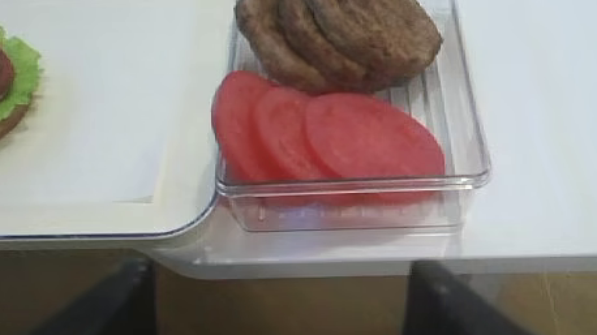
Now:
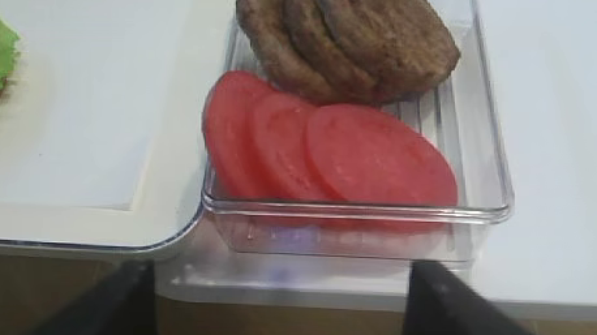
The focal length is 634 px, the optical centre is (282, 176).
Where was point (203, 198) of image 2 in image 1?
[217, 185]
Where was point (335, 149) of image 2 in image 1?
[332, 133]
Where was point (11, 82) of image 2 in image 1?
[36, 97]
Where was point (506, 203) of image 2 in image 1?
[485, 168]
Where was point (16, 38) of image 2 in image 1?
[38, 56]
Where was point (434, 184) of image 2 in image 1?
[424, 158]
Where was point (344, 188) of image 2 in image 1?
[341, 167]
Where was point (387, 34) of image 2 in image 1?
[373, 27]
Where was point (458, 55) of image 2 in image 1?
[440, 40]
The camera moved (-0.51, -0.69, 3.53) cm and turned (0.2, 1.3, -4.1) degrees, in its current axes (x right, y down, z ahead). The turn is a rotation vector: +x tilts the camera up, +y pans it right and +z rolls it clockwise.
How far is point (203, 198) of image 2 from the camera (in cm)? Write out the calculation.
In image 1: (217, 185)
Lens distortion: small
Corrected for the turn = (217, 185) rotated by (-0.2, -1.3, 4.1) degrees = (202, 182)
Shift in y = 182 - 198 = -16 px
Pixels from centre = 182 - 176 = 6 px
Depth = (focal length * move down - pixels from centre * move ahead) / shift = (634 * (-0.69) - 6 * 3.53) / (-16) = (-437.46 - 21.18) / (-16) = -458.64 / (-16) = 28.7 cm
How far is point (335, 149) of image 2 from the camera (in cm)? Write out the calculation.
In image 1: (332, 133)
Lens distortion: small
Corrected for the turn = (332, 133) rotated by (-0.2, -1.3, 4.1) degrees = (320, 138)
Shift in x = 320 - 335 = -15 px
Pixels from centre = 320 - 282 = 38 px
Depth = (focal length * move right - pixels from centre * move ahead) / shift = (634 * (-0.51) - 38 * 3.53) / (-15) = (-323.34 - 134.14) / (-15) = -457.48 / (-15) = 30.5 cm
